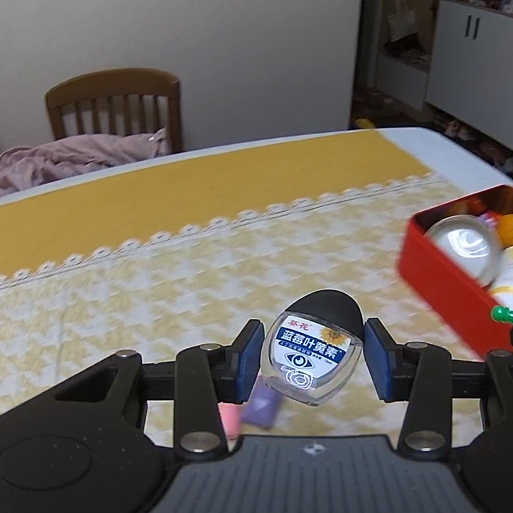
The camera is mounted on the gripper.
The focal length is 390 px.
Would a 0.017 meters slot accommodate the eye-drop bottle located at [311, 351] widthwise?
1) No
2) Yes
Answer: 1
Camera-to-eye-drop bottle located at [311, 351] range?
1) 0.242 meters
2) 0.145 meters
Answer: 2
